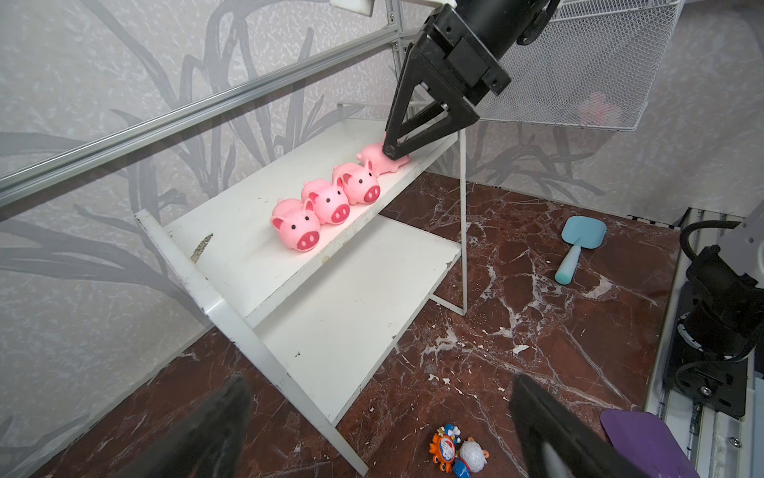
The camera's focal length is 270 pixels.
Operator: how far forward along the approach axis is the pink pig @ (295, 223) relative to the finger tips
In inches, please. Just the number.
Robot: 4.5
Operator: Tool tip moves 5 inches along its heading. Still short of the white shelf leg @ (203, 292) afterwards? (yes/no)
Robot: No.
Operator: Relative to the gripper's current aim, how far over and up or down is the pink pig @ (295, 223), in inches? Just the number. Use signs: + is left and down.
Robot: 2.3, -0.4
